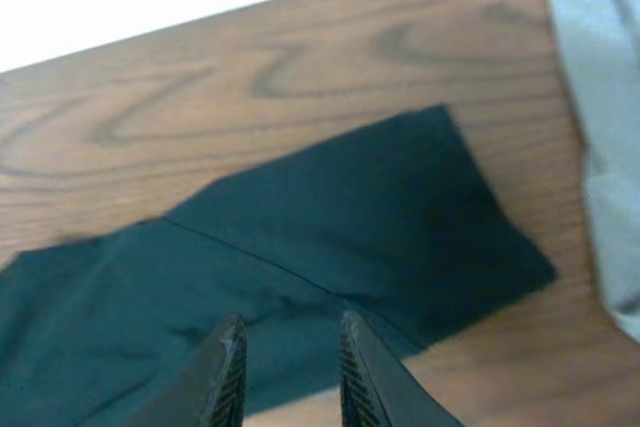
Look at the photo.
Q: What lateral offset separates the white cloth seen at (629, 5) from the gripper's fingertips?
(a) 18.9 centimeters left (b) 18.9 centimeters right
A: b
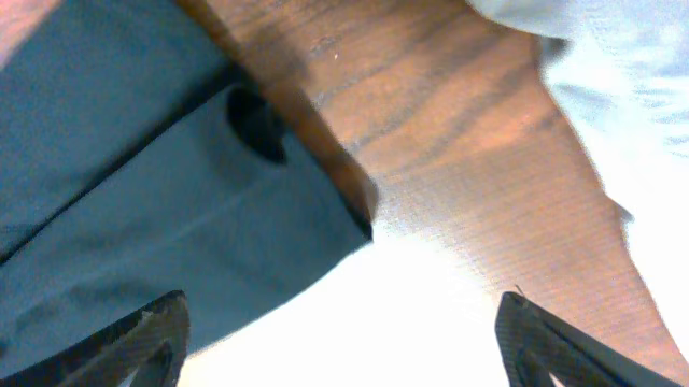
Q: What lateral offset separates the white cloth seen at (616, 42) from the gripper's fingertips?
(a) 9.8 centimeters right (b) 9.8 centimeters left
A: a
